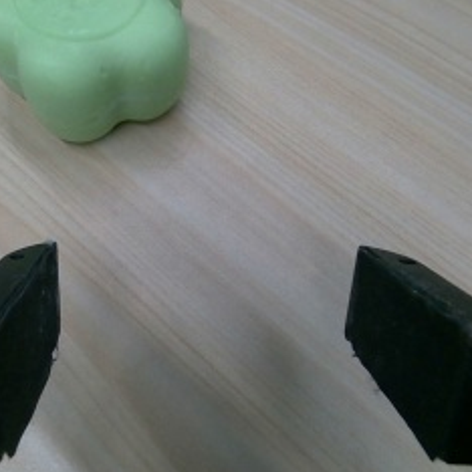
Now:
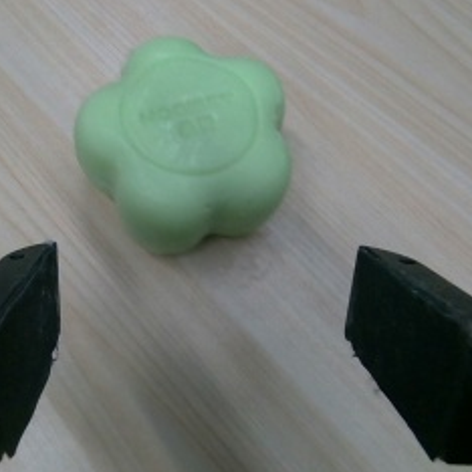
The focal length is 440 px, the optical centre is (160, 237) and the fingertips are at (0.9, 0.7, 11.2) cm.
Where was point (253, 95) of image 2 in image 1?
out of view
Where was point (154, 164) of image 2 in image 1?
[47, 35]
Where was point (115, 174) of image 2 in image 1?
[15, 55]
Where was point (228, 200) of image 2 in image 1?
[124, 63]
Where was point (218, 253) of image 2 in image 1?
[137, 140]
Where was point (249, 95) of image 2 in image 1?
out of view
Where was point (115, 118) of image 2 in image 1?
out of view
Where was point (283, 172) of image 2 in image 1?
[175, 32]
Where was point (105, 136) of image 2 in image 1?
[1, 19]
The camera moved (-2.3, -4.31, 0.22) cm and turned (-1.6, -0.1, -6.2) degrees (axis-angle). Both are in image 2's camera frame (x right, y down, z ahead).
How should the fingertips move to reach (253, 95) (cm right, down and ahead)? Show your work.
In image 1: out of view, so can't triangulate
Depth ≈ 12.6 cm
Right of the camera = (x - centre x) × depth / focal length = (253 - 160) × 12.6 / 440 = 2.7 cm
Down from the camera = (y - centre y) × depth / focal length = (95 - 237) × 12.6 / 440 = -4.1 cm
From the fingertips = (right, down, depth) - fingertips = (2.7, -4.1, 12.6) - (0.9, 0.7, 11.2) = (1.8, -4.8, 1.4) cm
Is that point where the fingertips would close? no
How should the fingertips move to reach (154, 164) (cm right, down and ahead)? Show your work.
In image 1: (47, 35)
Lens distortion: small
Corrected for the turn = (47, 35) rotated by (1.6, 0.1, 6.2) degrees = (70, 9)
Shift in y = 9 - 164 = -155 px
Pixels from centre = 9 - 237 = -228 px
Depth = (focal length × move down - pixels from centre × move ahead) / shift = (440 × (-4.31) - (-228) × 0.22) / (-155) = (-1896.4 - (-50.16)) / (-155) = -1846.24 / (-155) = 11.9 cm
Right of the camera = (x - centre x) × depth / focal length = (154 - 160) × 11.9 / 440 = -0.2 cm
Down from the camera = (y - centre y) × depth / focal length = (164 - 237) × 11.9 / 440 = -2.0 cm
From the fingertips = (right, down, depth) - fingertips = (-0.2, -2.0, 11.9) - (0.9, 0.7, 11.2) = (-1.1, -2.7, 0.7) cm
Is that point where the fingertips would close? no
